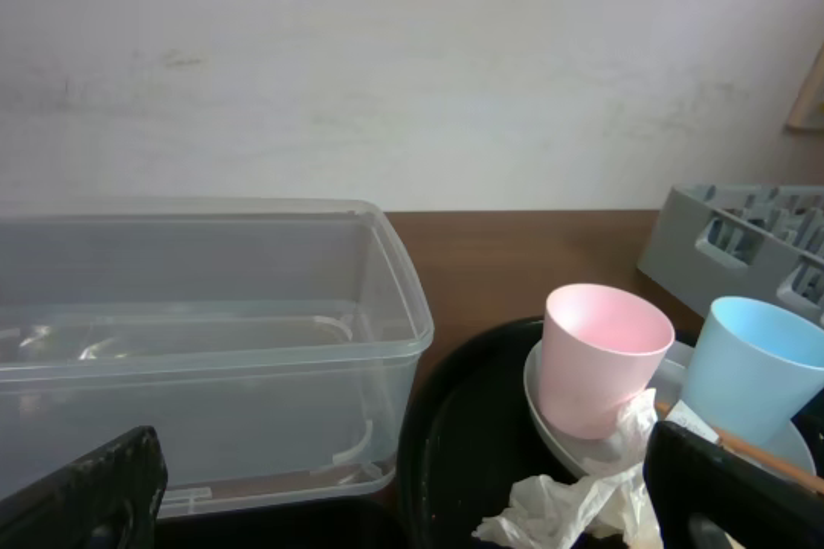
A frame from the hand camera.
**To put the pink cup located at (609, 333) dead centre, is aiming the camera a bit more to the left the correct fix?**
No.

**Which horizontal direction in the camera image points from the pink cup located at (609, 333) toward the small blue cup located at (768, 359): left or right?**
Right.

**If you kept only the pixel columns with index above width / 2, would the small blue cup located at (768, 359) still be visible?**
Yes.

